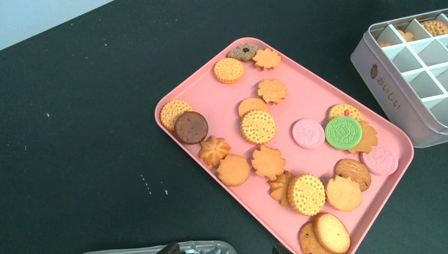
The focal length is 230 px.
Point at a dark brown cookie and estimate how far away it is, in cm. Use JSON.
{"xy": [190, 124], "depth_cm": 30.2}
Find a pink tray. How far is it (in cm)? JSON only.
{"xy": [213, 97], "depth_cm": 34.8}
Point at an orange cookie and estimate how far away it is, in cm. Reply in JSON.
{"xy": [271, 87], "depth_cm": 33.8}
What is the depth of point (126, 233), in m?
0.268
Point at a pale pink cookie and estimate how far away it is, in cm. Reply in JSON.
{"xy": [308, 132], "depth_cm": 31.2}
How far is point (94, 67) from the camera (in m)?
0.386
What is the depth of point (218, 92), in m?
0.351
